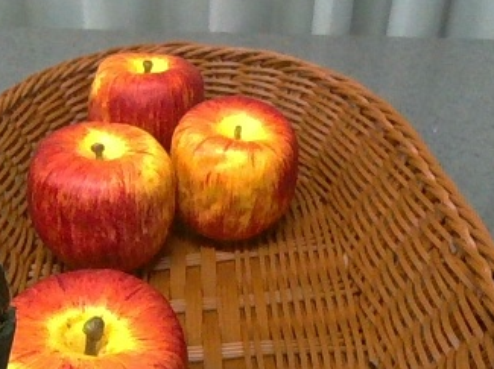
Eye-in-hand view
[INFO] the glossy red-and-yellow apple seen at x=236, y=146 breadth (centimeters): 6
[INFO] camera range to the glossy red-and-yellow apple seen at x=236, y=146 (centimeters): 29
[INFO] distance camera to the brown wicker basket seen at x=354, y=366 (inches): 10
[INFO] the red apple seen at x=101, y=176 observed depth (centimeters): 27
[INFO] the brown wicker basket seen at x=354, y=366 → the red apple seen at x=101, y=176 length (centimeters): 13
